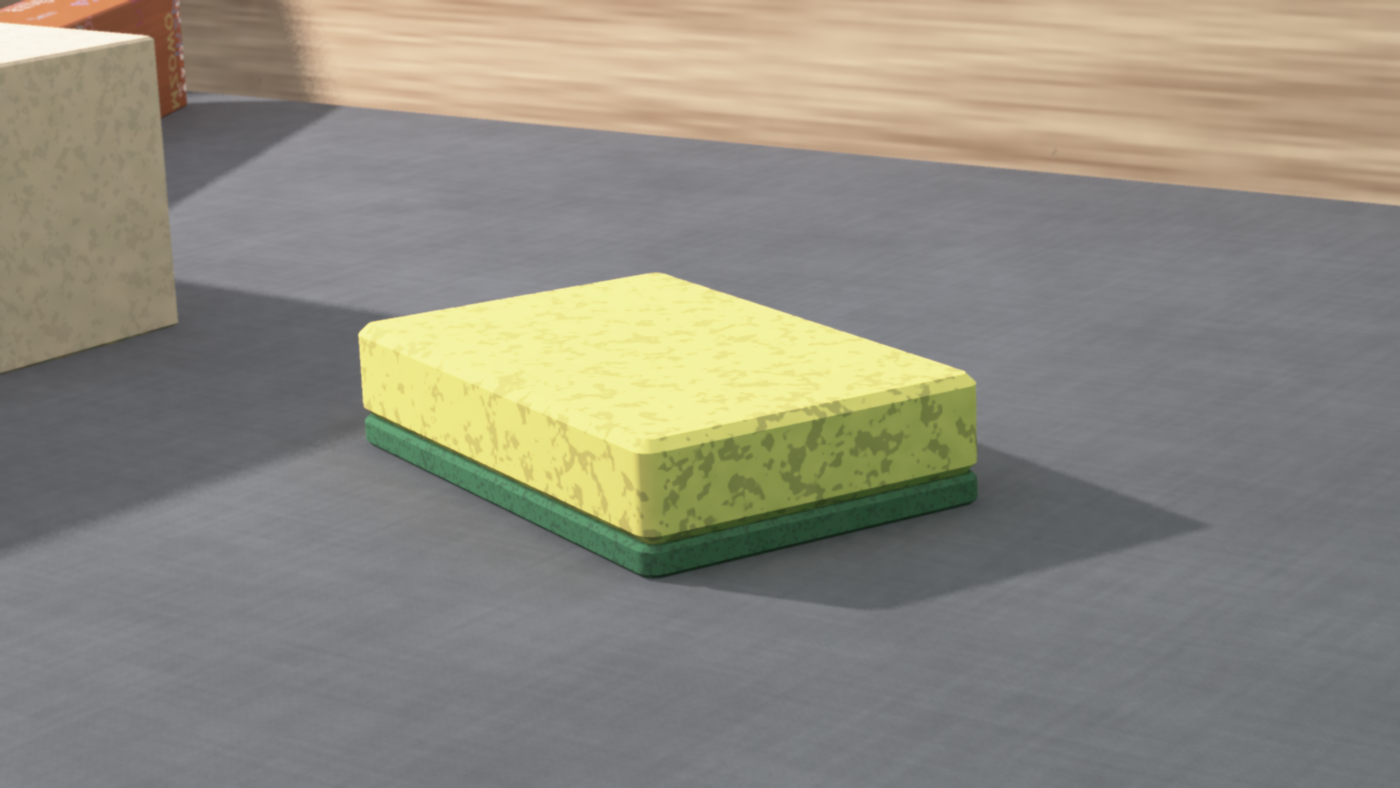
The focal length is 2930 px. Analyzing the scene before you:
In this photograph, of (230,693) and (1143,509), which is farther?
(1143,509)

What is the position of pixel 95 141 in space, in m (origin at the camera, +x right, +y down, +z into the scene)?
(-0.140, -0.058, 0.679)

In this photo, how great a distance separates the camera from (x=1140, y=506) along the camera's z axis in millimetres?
542

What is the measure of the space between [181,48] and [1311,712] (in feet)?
2.154

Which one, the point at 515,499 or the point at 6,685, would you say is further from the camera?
the point at 515,499

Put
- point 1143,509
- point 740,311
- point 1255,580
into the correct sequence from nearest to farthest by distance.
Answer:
point 1255,580
point 1143,509
point 740,311

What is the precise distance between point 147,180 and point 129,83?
0.024 metres

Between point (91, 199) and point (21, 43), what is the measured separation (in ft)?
0.134

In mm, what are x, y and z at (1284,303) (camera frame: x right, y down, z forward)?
(137, -21, 688)

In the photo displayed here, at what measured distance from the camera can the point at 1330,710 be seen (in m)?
0.441

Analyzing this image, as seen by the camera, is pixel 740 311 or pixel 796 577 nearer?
pixel 796 577

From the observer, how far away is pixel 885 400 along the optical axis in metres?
0.530

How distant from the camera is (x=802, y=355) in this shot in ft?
1.829

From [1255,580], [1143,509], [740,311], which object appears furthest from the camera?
[740,311]

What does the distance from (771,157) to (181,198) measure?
17.7cm

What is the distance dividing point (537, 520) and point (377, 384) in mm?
66

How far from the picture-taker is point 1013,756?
0.428 meters

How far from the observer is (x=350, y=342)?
2.246 feet

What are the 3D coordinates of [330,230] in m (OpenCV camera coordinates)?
(-0.102, -0.045, 0.809)

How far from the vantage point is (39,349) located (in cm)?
67.4

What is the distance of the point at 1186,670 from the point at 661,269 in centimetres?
30.9

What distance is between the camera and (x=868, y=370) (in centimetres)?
54.5

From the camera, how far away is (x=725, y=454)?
1.682 feet
